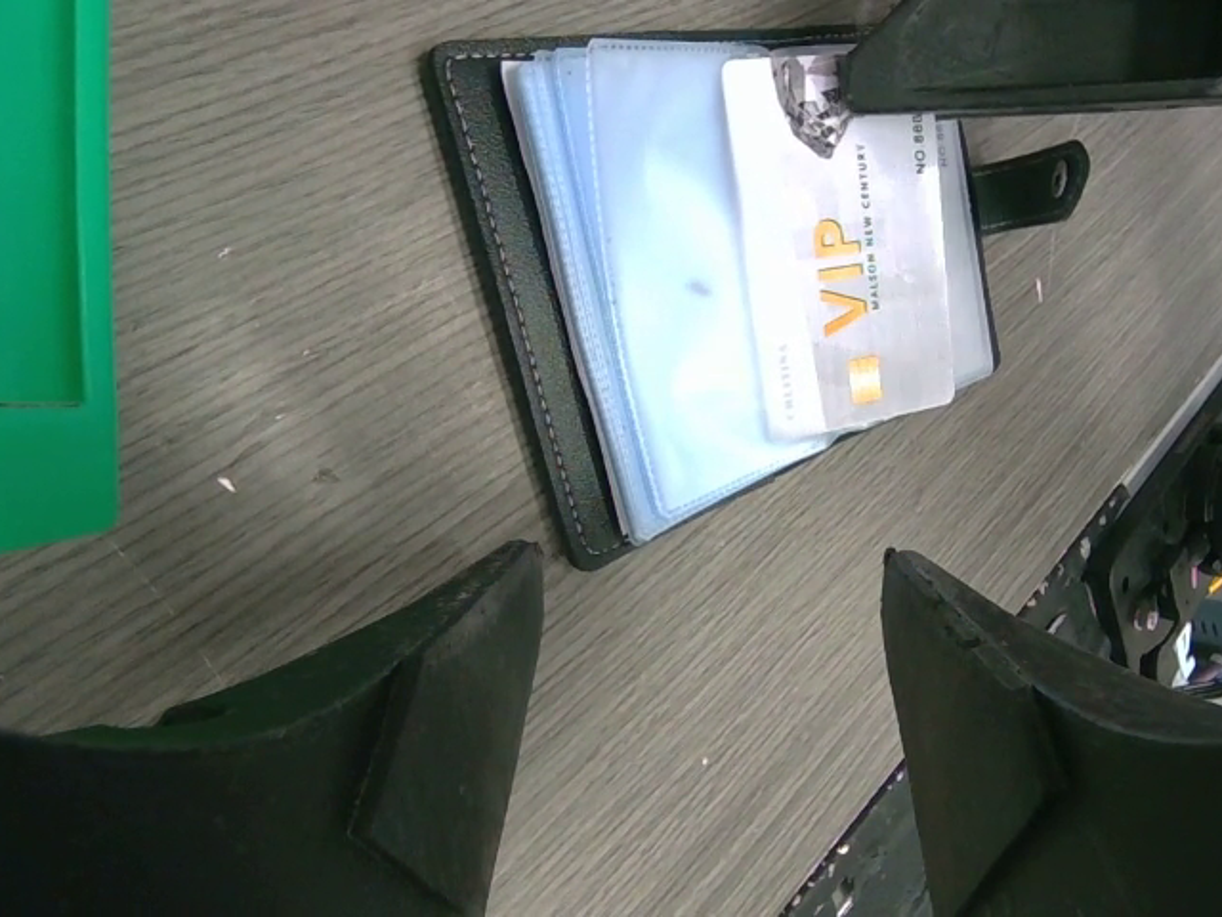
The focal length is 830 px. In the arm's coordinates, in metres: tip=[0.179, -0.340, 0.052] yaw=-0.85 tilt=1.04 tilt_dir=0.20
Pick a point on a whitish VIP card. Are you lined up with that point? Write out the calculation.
Whitish VIP card: at (833, 170)
Where the gripper would land if lowered vertically: (606, 544)
Offset right in the picture ~ 0.054 m
Offset up in the picture ~ 0.086 m
Picture right, in the arm's axes = (cos(yaw), sin(yaw)) = (cos(-0.85), sin(-0.85)) = (0.660, -0.751)
Picture up, in the arm's axes = (-sin(yaw), cos(yaw)) = (0.751, 0.660)
Move = offset right * picture right + offset up * picture up = 0.054 * (0.660, -0.751) + 0.086 * (0.751, 0.660) = (0.100, 0.016) m
Goal = tip + move = (0.179, -0.340) + (0.100, 0.016) = (0.279, -0.324) m
Length of the move = sqrt(0.100**2 + 0.016**2) = 0.101 m
Lined up (within 0.02 m)? 0.101 >= 0.02, so no
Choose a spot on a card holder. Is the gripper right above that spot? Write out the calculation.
Card holder: at (1024, 190)
Where the gripper would land if lowered vertically: (606, 544)
Offset right in the picture ~ 0.137 m
Offset up in the picture ~ 0.098 m
Picture right, in the arm's axes = (cos(yaw), sin(yaw)) = (cos(-0.85), sin(-0.85)) = (0.660, -0.751)
Picture up, in the arm's axes = (-sin(yaw), cos(yaw)) = (0.751, 0.660)
Move = offset right * picture right + offset up * picture up = 0.137 * (0.660, -0.751) + 0.098 * (0.751, 0.660) = (0.164, -0.038) m
Goal = tip + move = (0.179, -0.340) + (0.164, -0.038) = (0.343, -0.378) m
Length of the move = sqrt(0.164**2 + (-0.038)**2) = 0.168 m
Lined up (within 0.02 m)? 0.168 >= 0.02, so no
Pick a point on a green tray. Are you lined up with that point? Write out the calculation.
Green tray: at (18, 488)
Where the gripper would land if lowered vertically: (606, 544)
Offset right in the picture ~ -0.095 m
Offset up in the picture ~ 0.017 m
Picture right, in the arm's axes = (cos(yaw), sin(yaw)) = (cos(-0.85), sin(-0.85)) = (0.660, -0.751)
Picture up, in the arm's axes = (-sin(yaw), cos(yaw)) = (0.751, 0.660)
Move = offset right * picture right + offset up * picture up = -0.095 * (0.660, -0.751) + 0.017 * (0.751, 0.660) = (-0.050, 0.083) m
Goal = tip + move = (0.179, -0.340) + (-0.050, 0.083) = (0.129, -0.257) m
Length of the move = sqrt((-0.050)**2 + 0.083**2) = 0.097 m
Lined up (within 0.02 m)? 0.097 >= 0.02, so no
